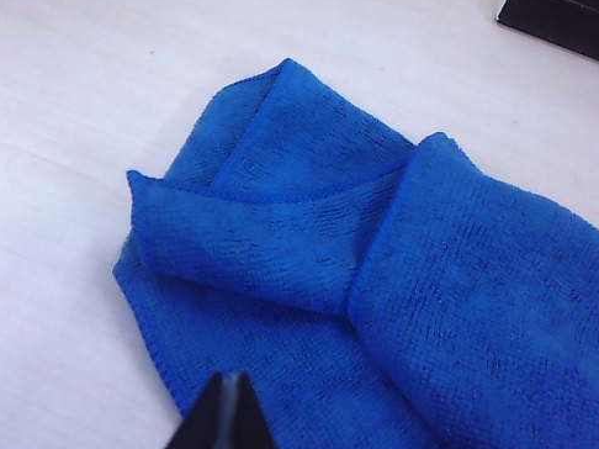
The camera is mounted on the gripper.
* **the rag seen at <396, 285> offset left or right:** 1.8in right
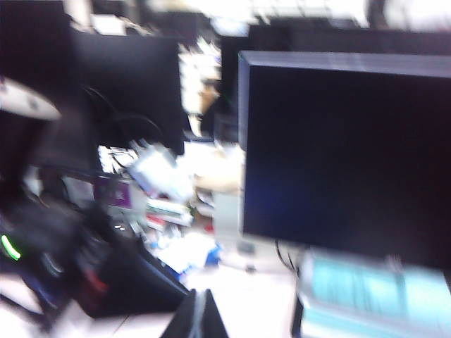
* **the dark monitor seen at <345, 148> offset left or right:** 6.9in right
